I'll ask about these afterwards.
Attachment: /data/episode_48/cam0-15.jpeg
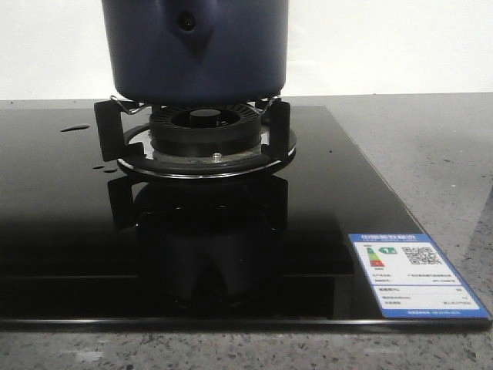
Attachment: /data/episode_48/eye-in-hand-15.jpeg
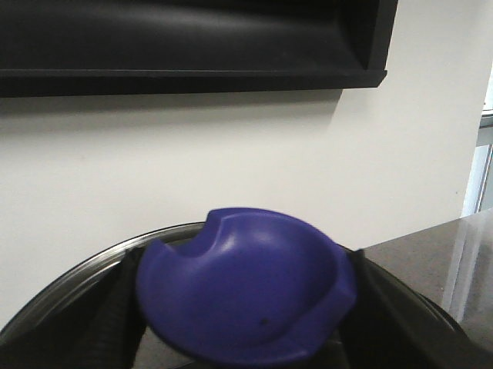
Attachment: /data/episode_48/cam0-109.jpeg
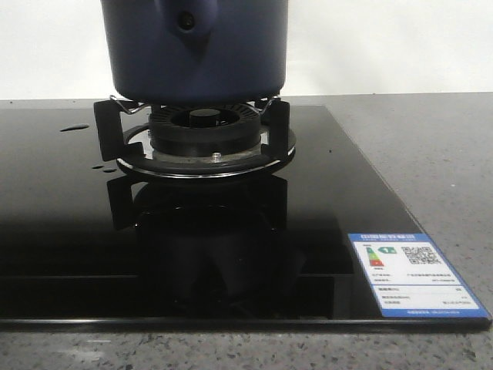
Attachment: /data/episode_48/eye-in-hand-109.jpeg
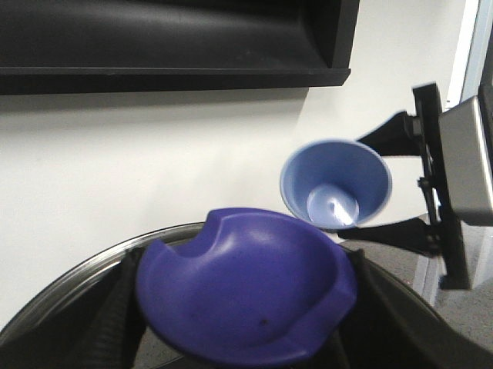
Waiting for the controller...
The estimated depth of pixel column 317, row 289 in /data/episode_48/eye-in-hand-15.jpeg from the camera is 4 inches.
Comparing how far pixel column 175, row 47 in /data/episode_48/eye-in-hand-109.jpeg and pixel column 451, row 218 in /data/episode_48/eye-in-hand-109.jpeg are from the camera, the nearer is pixel column 451, row 218 in /data/episode_48/eye-in-hand-109.jpeg.
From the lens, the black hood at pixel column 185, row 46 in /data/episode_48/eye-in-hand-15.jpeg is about 15 inches away.
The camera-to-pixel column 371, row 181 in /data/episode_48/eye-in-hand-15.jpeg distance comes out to 26 inches.
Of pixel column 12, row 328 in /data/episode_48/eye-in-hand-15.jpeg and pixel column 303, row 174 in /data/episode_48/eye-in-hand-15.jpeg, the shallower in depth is pixel column 12, row 328 in /data/episode_48/eye-in-hand-15.jpeg.
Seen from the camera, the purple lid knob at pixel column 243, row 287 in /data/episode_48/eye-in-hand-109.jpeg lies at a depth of 4 inches.
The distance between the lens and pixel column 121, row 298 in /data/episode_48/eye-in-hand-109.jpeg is 3 inches.
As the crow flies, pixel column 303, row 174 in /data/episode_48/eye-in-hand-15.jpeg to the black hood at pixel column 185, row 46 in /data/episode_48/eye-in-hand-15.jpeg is 11 inches.
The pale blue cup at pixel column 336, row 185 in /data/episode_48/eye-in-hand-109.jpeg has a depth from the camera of 14 inches.
